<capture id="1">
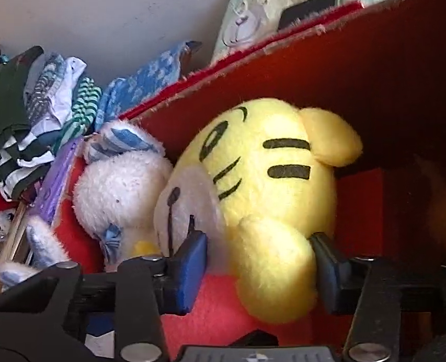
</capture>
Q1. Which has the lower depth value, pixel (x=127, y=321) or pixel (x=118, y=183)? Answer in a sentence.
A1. Of the two, pixel (x=127, y=321) and pixel (x=118, y=183), the one nearest the camera is pixel (x=127, y=321).

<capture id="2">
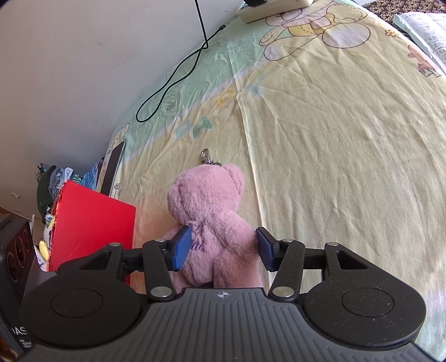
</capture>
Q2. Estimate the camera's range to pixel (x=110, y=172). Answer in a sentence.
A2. Measured from the camera, pixel (x=110, y=172) is 0.470 meters away.

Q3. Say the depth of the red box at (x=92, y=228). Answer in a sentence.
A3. From the viewpoint of this photo, the red box at (x=92, y=228) is 0.246 meters away.

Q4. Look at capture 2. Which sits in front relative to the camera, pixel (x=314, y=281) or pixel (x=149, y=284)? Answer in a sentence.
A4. Weighing pixel (x=314, y=281) against pixel (x=149, y=284) for camera distance, the nearer is pixel (x=149, y=284).

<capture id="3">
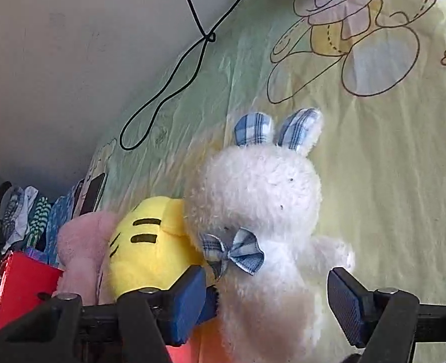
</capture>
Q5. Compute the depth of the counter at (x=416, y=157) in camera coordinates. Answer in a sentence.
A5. The distance between the lens and the counter at (x=416, y=157) is 0.177 meters.

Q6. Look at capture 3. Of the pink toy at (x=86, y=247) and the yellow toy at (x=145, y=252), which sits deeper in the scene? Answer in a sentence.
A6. Of the pink toy at (x=86, y=247) and the yellow toy at (x=145, y=252), the one with the larger depth is the pink toy.

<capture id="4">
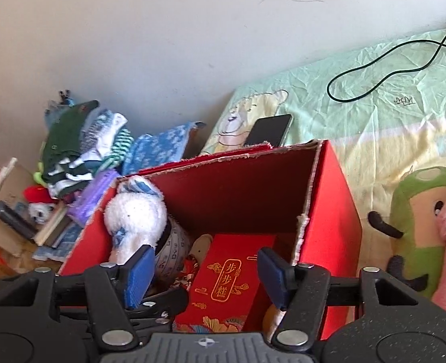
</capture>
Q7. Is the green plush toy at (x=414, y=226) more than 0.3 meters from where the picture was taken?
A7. Nope.

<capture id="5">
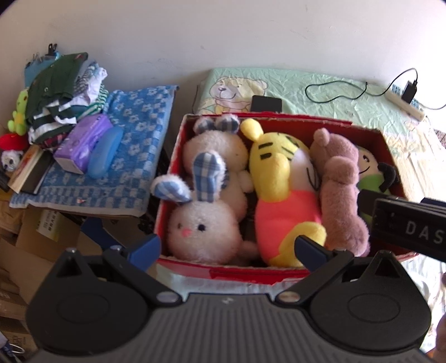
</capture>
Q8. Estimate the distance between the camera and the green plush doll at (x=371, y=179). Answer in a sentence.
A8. From the viewpoint of this photo, the green plush doll at (x=371, y=179) is 0.215 meters away.

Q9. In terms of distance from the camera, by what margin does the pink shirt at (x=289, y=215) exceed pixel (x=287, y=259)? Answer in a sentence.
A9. The distance from the camera to the pink shirt at (x=289, y=215) minus the distance to pixel (x=287, y=259) comes out to 0.025 meters.

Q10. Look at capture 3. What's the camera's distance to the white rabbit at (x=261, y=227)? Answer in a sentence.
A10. The camera sees the white rabbit at (x=261, y=227) at a depth of 0.180 meters.

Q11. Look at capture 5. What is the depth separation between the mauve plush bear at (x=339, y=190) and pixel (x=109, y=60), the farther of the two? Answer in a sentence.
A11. Taking the mauve plush bear at (x=339, y=190) as the reference, pixel (x=109, y=60) is farther away by 0.352 meters.

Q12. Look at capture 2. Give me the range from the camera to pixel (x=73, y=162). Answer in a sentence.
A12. The depth of pixel (x=73, y=162) is 0.838 meters.

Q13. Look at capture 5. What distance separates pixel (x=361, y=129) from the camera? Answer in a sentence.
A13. The depth of pixel (x=361, y=129) is 0.245 meters.

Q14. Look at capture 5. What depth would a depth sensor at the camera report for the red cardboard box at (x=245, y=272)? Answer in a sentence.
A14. The depth of the red cardboard box at (x=245, y=272) is 0.164 meters.

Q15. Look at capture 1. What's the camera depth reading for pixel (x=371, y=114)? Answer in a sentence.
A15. Judging by eye, pixel (x=371, y=114) is 0.199 meters from the camera.

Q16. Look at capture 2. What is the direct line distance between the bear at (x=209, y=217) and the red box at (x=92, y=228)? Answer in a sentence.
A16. The actual distance between the bear at (x=209, y=217) and the red box at (x=92, y=228) is close to 0.212 meters.

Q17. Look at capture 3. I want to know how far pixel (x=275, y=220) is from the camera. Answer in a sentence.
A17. Seen from the camera, pixel (x=275, y=220) lies at a depth of 0.179 meters.

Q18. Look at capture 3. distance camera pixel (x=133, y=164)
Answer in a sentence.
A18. Pixel (x=133, y=164) is at a depth of 0.554 meters.

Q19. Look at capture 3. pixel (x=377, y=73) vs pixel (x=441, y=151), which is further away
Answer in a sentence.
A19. Of pixel (x=377, y=73) and pixel (x=441, y=151), the camera is farther from pixel (x=377, y=73).

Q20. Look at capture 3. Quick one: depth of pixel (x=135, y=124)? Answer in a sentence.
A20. Seen from the camera, pixel (x=135, y=124) lies at a depth of 0.644 meters.

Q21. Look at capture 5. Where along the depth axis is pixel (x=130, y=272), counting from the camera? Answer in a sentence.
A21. The scene depth at pixel (x=130, y=272) is 0.071 meters.

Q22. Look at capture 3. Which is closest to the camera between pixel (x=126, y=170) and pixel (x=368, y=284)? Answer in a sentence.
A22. In the depth comparison of pixel (x=126, y=170) and pixel (x=368, y=284), the closer one is pixel (x=368, y=284).

